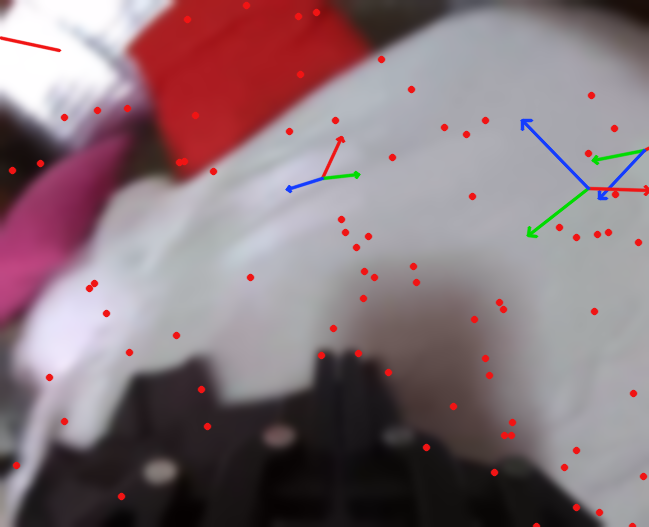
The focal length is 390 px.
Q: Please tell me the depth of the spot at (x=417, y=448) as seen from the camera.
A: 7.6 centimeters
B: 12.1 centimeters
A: A
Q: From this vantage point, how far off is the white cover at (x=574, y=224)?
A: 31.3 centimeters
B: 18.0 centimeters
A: B
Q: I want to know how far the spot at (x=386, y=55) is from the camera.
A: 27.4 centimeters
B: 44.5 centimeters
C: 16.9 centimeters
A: B
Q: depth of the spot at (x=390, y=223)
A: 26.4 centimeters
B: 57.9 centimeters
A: A
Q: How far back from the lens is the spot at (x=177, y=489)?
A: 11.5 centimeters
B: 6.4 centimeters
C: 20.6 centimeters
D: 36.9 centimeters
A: B
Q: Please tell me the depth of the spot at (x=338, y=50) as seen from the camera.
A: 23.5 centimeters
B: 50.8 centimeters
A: B
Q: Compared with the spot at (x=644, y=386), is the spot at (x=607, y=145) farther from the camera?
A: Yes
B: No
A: A
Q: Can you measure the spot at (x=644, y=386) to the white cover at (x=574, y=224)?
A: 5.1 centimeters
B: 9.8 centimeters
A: B
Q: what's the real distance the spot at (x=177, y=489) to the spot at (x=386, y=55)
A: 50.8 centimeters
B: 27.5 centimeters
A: A
